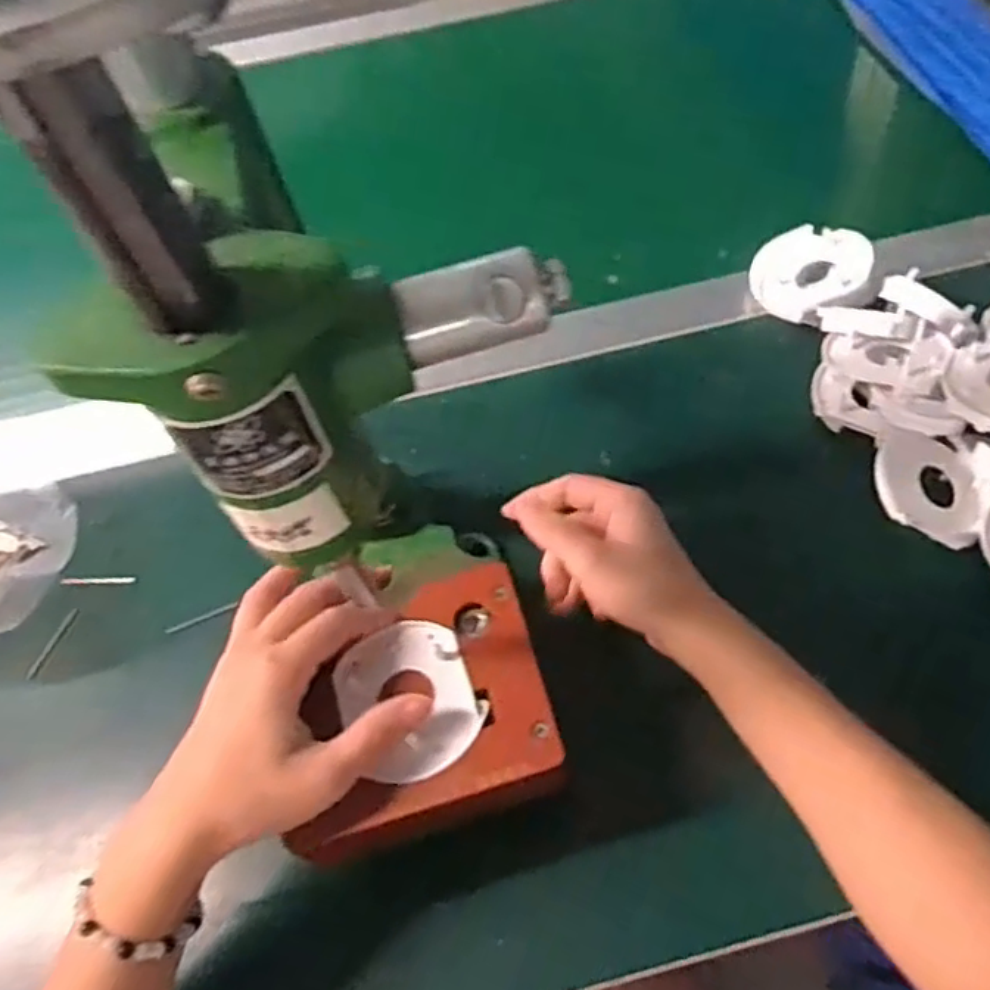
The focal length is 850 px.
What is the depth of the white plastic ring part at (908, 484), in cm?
45.7
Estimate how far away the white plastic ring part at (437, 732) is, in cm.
37.2
